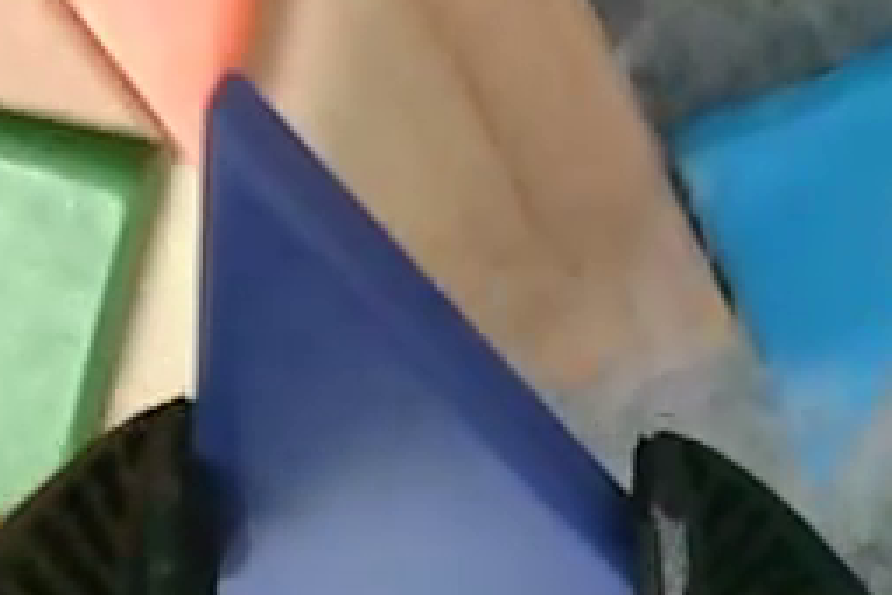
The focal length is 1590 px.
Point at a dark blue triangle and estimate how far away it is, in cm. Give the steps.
Pixel: (432, 533)
Edges: (196, 445), (588, 456)
Size in pixels = √((588 − 196)² + (456 − 445)²) = 392 px
Physical size ≈ 2.8 cm
Depth = focal length × physical size ÷ size in pixels = 1590 × 2.8 ÷ 392 = 11.4 cm
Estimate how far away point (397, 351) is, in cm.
10.9
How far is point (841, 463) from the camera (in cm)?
15.2
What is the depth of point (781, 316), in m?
0.137
